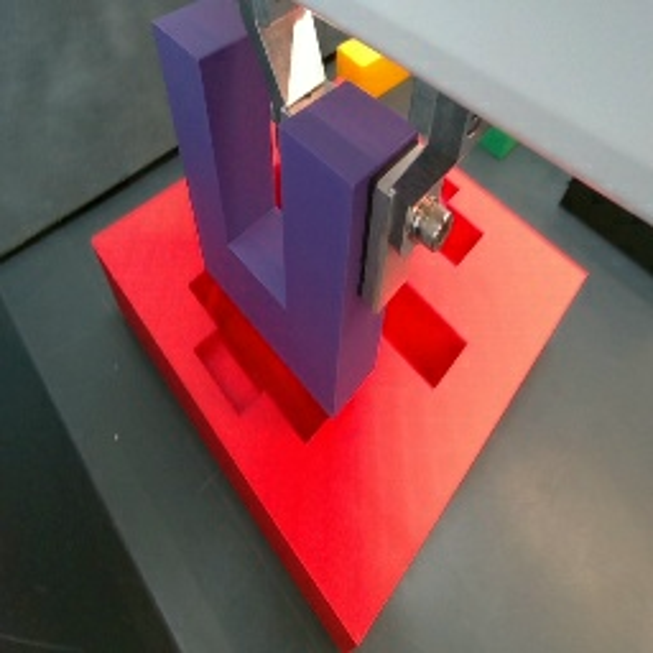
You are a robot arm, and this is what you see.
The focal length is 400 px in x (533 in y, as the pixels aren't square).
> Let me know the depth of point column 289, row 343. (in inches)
7.3in
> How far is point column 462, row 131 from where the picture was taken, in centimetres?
10.3cm
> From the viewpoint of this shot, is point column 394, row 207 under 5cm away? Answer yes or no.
No
